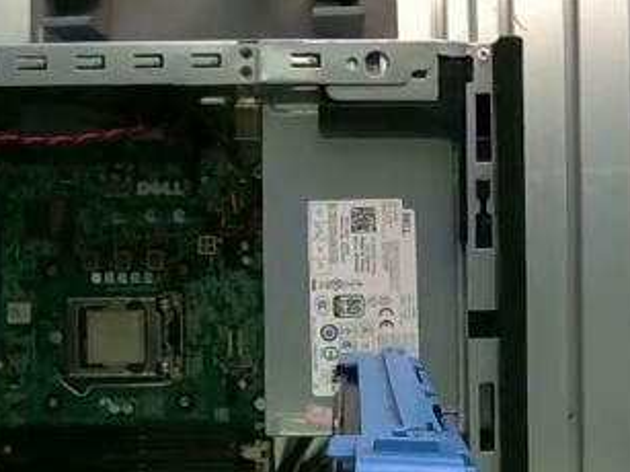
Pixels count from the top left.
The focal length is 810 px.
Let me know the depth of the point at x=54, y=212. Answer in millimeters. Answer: The camera is separated from the point at x=54, y=212 by 465 millimeters.
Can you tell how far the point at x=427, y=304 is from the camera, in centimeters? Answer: The point at x=427, y=304 has a depth from the camera of 32.0 centimeters.
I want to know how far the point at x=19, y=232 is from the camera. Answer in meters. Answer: Seen from the camera, the point at x=19, y=232 lies at a depth of 0.466 meters.
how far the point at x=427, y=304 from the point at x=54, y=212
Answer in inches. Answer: As the crow flies, the point at x=427, y=304 to the point at x=54, y=212 is 9.6 inches.
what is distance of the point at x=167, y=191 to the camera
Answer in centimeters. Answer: The camera sees the point at x=167, y=191 at a depth of 46.4 centimeters.
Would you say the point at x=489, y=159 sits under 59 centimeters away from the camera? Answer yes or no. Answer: Yes
